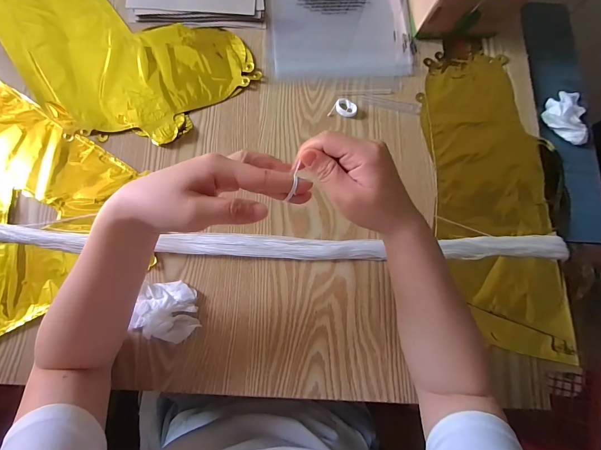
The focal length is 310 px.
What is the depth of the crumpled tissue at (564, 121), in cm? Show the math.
Edge pixels: (575, 92), (575, 145)
Real span ≈ 7.8 cm
Span in the image = 145 - 92 = 53 px
Distance = focal length * real span / span in the image = 310 * 7.8 / 53 = 45.6 cm
